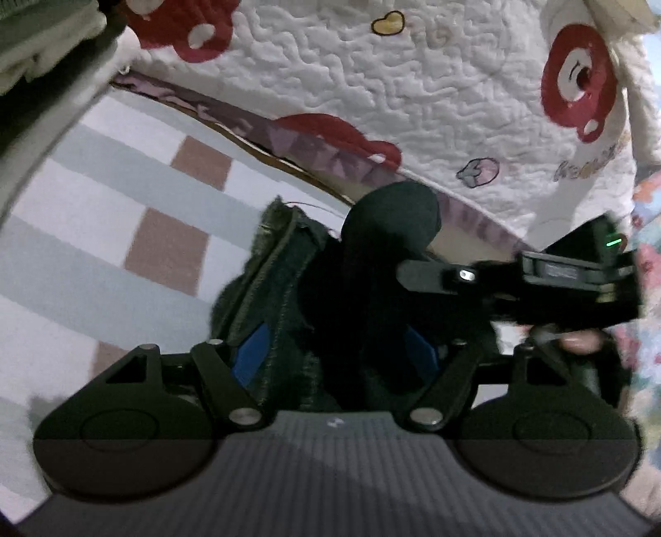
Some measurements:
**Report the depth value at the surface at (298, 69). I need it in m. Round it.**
0.33 m

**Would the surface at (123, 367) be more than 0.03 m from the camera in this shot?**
yes

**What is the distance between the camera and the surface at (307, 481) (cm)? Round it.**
4 cm

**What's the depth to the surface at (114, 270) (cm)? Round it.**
20 cm

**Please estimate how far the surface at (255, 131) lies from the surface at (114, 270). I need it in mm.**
273 mm

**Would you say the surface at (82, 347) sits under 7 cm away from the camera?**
no

